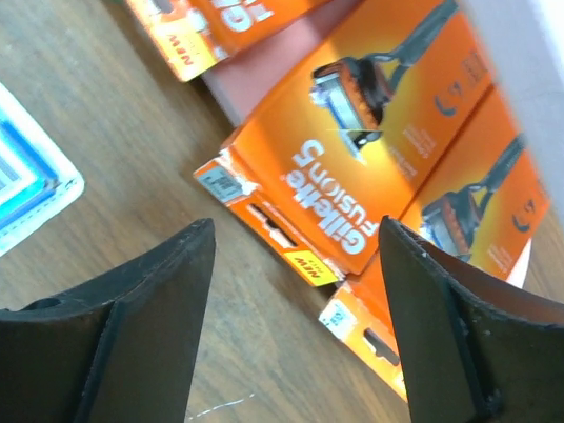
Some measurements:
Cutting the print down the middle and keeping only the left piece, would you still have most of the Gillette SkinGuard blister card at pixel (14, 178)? Yes
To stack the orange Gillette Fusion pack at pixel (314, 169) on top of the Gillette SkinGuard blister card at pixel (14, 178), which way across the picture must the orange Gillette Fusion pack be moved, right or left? Left
